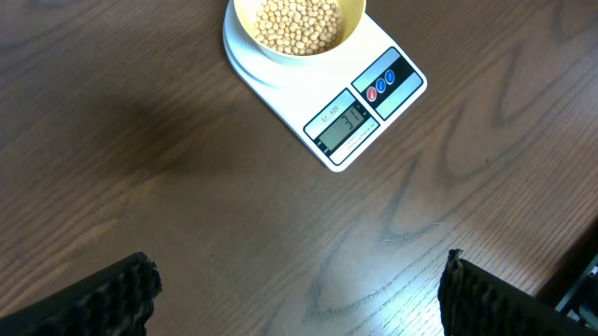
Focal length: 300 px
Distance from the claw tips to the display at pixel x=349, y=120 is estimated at 25.3cm.
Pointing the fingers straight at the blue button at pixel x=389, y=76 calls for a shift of 9.7cm right and 1.6cm up.
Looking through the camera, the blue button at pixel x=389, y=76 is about 33.6cm away.
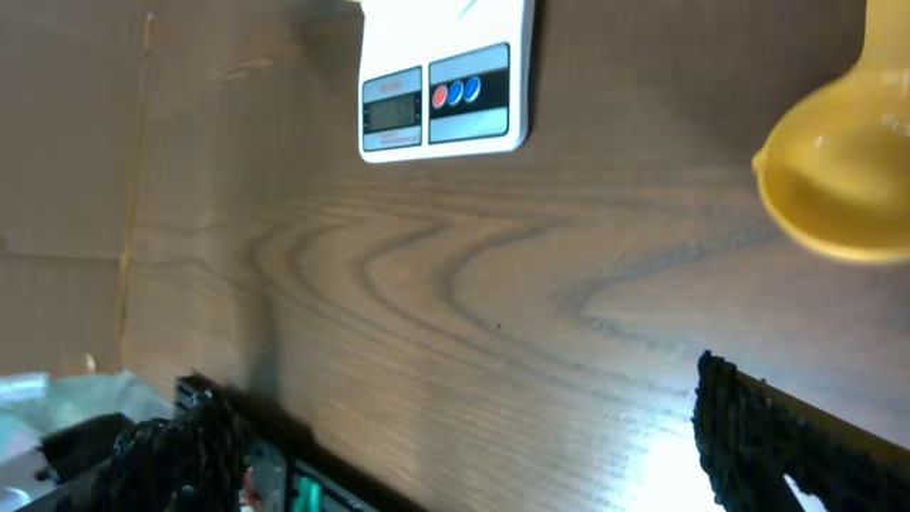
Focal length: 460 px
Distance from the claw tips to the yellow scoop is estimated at 17.7cm.
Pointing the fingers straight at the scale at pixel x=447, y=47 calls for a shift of 0.4cm left and 6.9cm up.
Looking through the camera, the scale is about 30.3cm away.
